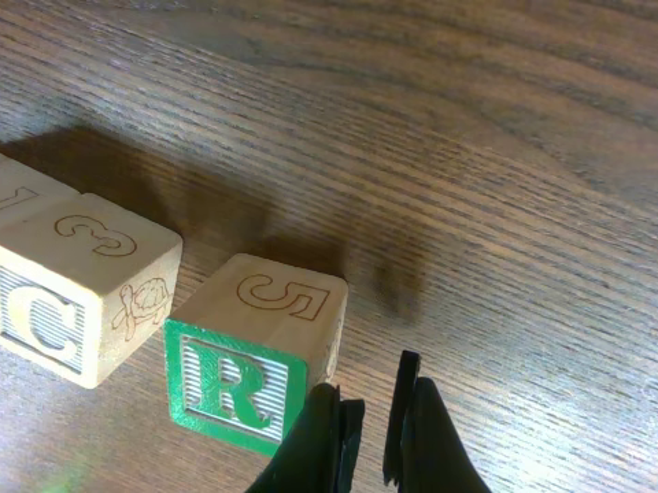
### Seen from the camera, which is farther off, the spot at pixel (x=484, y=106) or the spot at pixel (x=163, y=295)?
That's the spot at pixel (x=163, y=295).

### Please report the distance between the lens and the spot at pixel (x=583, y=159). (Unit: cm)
Maybe 8.1 cm.

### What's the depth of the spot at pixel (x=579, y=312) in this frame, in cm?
Around 9.4 cm.

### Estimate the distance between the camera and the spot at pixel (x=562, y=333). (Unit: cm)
That's 9.7 cm.

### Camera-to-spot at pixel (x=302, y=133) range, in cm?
Approximately 9.5 cm.

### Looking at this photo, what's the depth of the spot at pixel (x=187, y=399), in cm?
Around 9.5 cm.

